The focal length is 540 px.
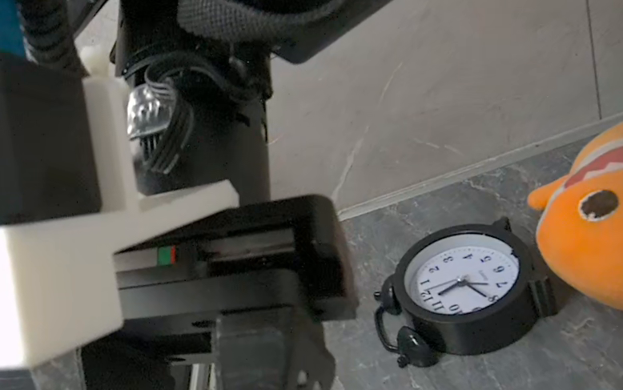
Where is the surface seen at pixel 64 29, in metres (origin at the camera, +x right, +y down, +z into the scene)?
(-0.048, -0.030, 0.099)

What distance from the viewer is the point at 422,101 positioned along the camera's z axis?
685 millimetres

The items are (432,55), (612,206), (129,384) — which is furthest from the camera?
(432,55)

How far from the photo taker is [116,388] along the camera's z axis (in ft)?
0.54

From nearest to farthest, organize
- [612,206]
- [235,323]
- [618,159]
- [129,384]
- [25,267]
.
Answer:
[25,267] < [235,323] < [129,384] < [612,206] < [618,159]

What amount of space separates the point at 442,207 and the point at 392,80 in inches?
5.70

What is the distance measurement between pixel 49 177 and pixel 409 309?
0.43 metres

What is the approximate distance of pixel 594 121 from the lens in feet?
2.33

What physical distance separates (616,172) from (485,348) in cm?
14.6

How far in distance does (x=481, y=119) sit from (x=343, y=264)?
575 millimetres

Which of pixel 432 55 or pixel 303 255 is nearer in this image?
pixel 303 255

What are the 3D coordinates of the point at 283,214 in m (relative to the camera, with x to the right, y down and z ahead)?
(-0.009, 0.005, 0.151)

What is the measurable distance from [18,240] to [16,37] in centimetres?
4.1

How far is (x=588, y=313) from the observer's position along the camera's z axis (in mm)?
482

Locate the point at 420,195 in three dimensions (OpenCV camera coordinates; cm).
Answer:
(10.9, 0.4, 65.5)

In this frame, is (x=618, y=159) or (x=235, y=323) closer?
(x=235, y=323)

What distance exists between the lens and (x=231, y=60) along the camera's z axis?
18.2cm

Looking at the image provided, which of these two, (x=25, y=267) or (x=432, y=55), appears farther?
(x=432, y=55)

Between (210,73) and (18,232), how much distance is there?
0.11 meters

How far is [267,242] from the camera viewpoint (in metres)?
0.15

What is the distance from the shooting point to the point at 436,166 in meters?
0.73

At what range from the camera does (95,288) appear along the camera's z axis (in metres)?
0.09

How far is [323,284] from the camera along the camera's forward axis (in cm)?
16.1
